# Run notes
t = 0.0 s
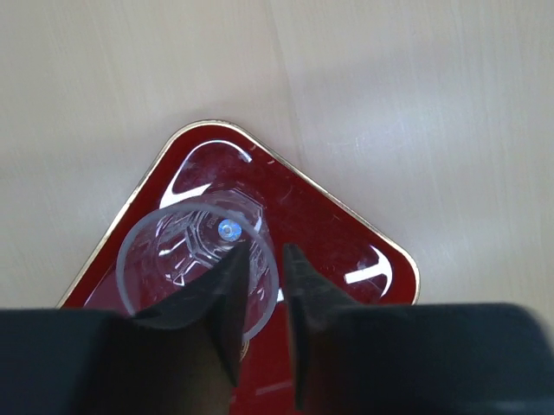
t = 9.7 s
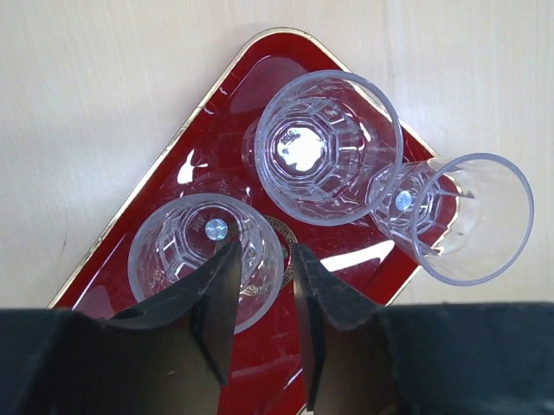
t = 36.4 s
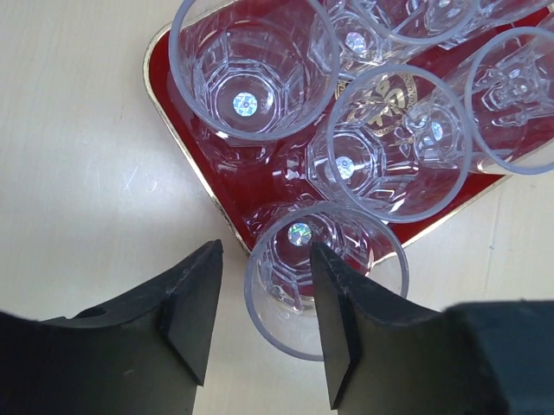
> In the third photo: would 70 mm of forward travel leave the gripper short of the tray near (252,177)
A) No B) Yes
A
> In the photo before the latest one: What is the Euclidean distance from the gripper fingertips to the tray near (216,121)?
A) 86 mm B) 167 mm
A
